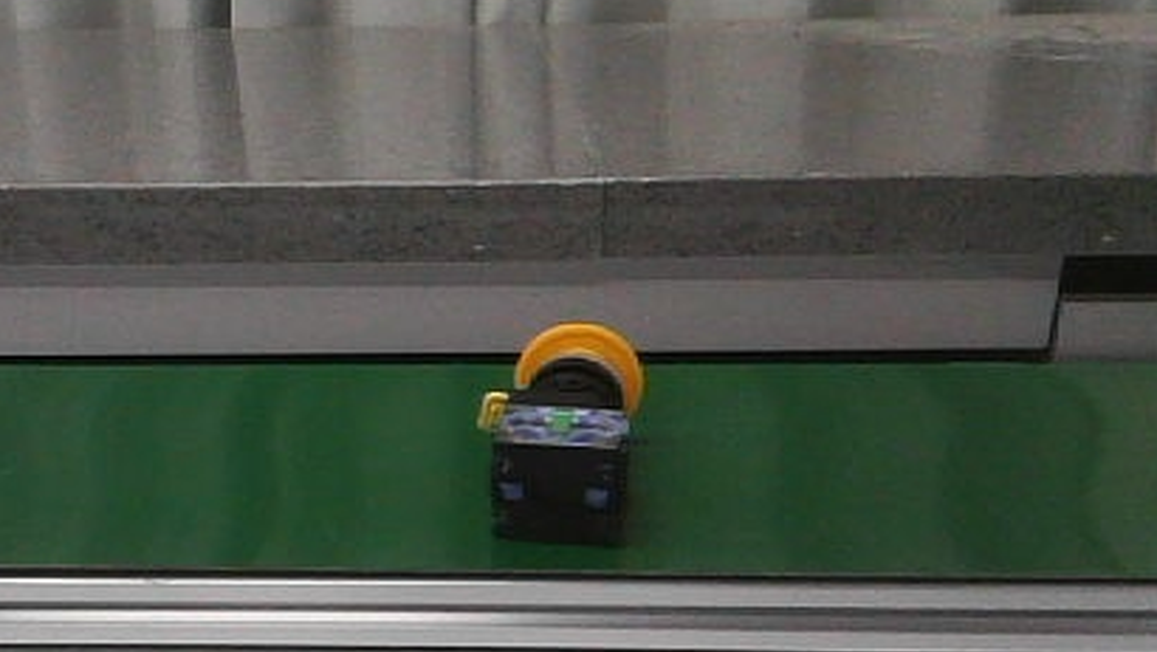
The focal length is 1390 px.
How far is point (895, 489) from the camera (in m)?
0.390
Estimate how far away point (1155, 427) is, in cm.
42.4
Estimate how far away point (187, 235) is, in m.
0.659
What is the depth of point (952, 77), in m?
1.242
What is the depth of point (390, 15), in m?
1.222
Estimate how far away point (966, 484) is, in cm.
39.4
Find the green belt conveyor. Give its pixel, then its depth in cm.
(255, 506), 39.1 cm
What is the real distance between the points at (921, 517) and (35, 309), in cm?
46.1
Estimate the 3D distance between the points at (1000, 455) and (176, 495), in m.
0.243
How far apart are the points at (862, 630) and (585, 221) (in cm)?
33.1
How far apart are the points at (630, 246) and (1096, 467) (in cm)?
29.1
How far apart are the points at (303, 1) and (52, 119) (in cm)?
25.6
